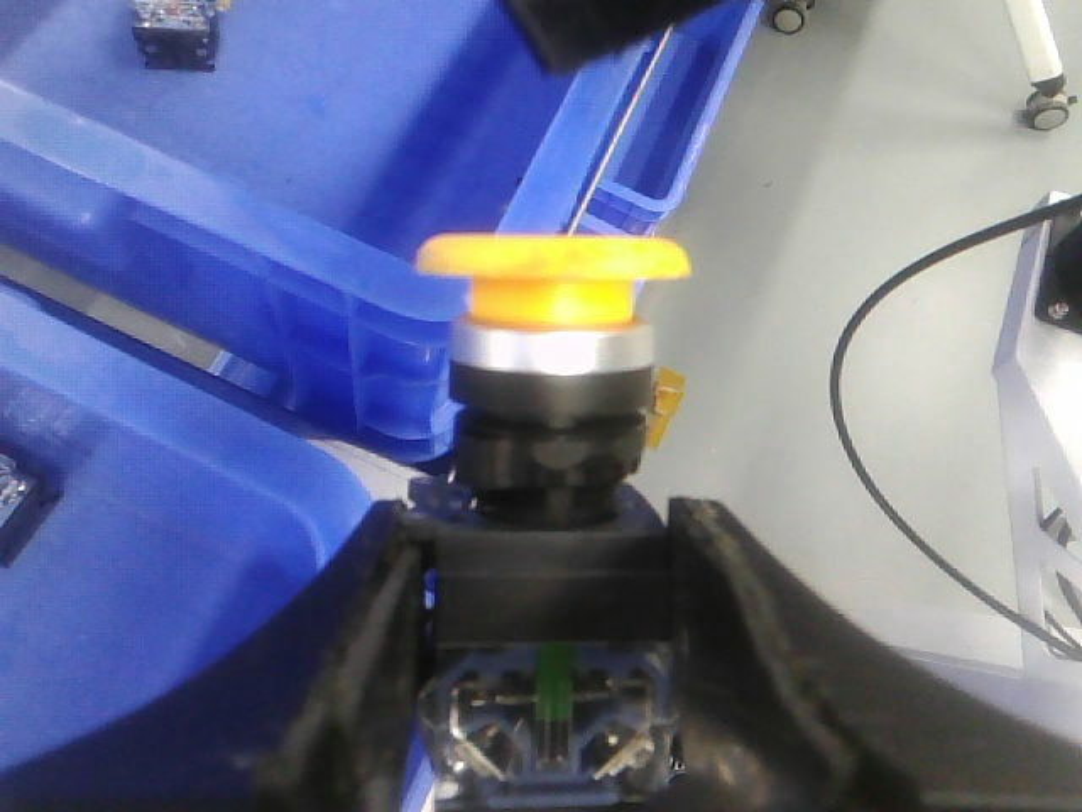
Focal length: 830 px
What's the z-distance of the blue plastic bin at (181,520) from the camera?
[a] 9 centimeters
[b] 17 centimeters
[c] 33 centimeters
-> c
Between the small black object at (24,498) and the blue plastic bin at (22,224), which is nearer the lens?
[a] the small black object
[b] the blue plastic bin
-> b
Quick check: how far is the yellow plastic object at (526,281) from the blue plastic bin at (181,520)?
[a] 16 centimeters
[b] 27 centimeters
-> b
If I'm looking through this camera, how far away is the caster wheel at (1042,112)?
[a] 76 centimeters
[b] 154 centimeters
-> b
